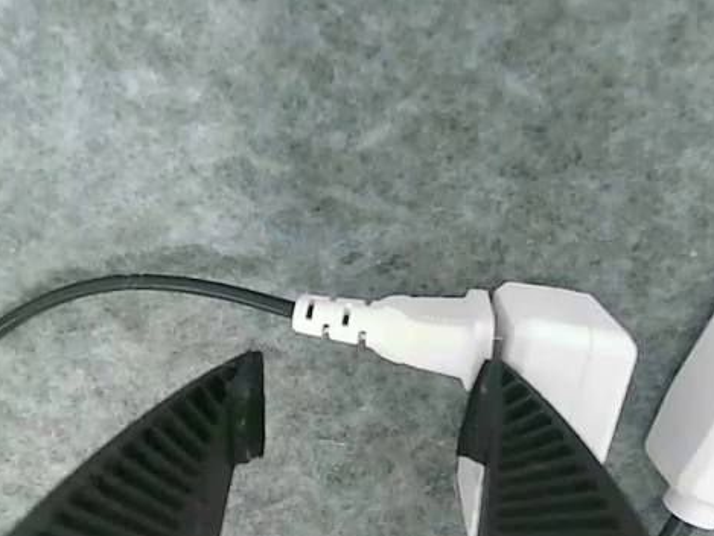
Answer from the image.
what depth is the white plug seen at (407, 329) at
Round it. 0.13 metres
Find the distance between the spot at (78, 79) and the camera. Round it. 0.13 metres
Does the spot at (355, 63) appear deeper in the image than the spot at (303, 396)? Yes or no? no
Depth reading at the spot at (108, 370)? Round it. 0.15 metres
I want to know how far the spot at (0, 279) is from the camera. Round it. 0.14 metres
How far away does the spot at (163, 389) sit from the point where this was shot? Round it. 0.15 metres
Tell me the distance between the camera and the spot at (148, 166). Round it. 0.14 metres
